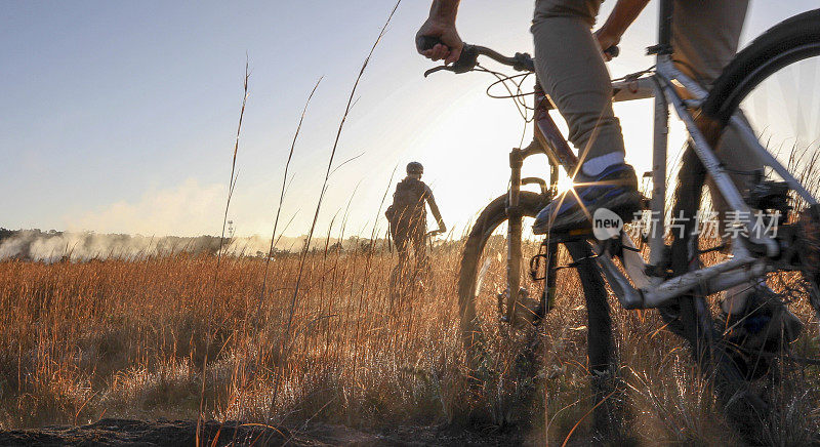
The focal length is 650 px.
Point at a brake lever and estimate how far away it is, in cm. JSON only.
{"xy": [458, 65], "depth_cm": 174.4}
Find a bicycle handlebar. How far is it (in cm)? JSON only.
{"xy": [488, 52], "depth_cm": 179.8}
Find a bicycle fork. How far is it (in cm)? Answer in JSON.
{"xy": [514, 233], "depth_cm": 185.0}
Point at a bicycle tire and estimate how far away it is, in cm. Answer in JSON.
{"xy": [591, 301], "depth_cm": 157.2}
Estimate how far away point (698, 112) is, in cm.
123.5
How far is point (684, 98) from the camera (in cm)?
129.4
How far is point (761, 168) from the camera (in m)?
1.151
